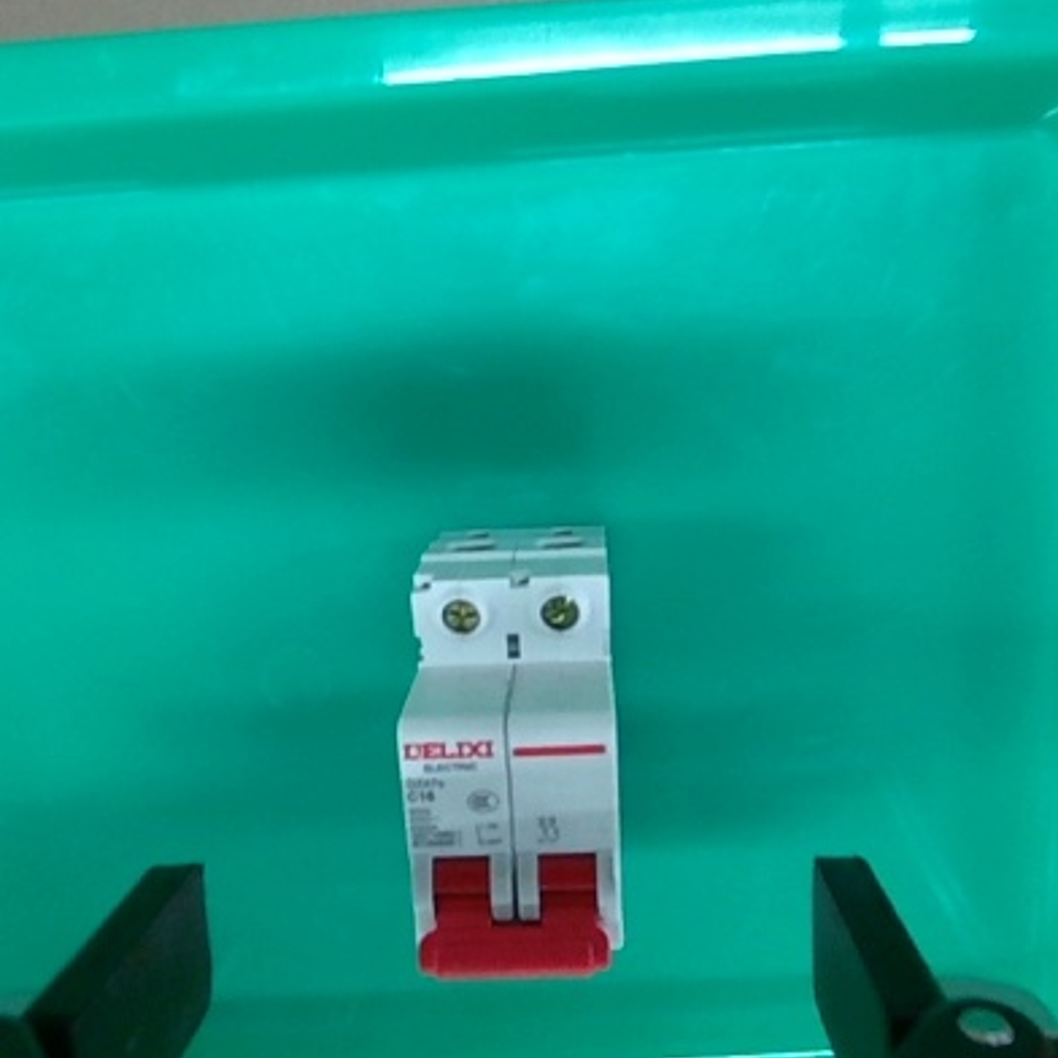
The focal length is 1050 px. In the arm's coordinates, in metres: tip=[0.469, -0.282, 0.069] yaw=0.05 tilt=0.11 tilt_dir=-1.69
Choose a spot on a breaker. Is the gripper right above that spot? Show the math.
Breaker: pixel (508, 751)
Going straight down, the gripper lands at: (515, 836)
Gap right in the image: about -0.001 m
Gap up in the image: about 0.015 m
Image right, in the arm's axes = (cos(yaw), sin(yaw)) = (cos(0.05), sin(0.05)) = (0.999, 0.050)
Image up, in the arm's axes = (-sin(yaw), cos(yaw)) = (-0.050, 0.999)
Move = gap right * image right + gap up * image up = -0.001 * (0.999, 0.050) + 0.015 * (-0.050, 0.999) = (-0.002, 0.015) m
Goal = tip + move = (0.469, -0.282) + (-0.002, 0.015) = (0.467, -0.267) m
Distance to move = sqrt((-0.002)^2 + 0.015^2) = 0.015 m
Lined up (within 0.02 m)? 0.015 < 0.02, so yes
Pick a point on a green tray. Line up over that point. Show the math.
Green tray: pixel (856, 295)
Going straight down, the gripper lands at: (515, 836)
Gap right in the image: about 0.069 m
Gap up in the image: about 0.088 m
Image right, in the arm's axes = (cos(yaw), sin(yaw)) = (cos(0.05), sin(0.05)) = (0.999, 0.050)
Image up, in the arm's axes = (-sin(yaw), cos(yaw)) = (-0.050, 0.999)
Move = gap right * image right + gap up * image up = 0.069 * (0.999, 0.050) + 0.088 * (-0.050, 0.999) = (0.065, 0.091) m
Goal = tip + move = (0.469, -0.282) + (0.065, 0.091) = (0.534, -0.191) m
Distance to move = sqrt(0.065^2 + 0.091^2) = 0.112 m
Lined up before the move (within 0.02 m)? 0.112 >= 0.02, so no
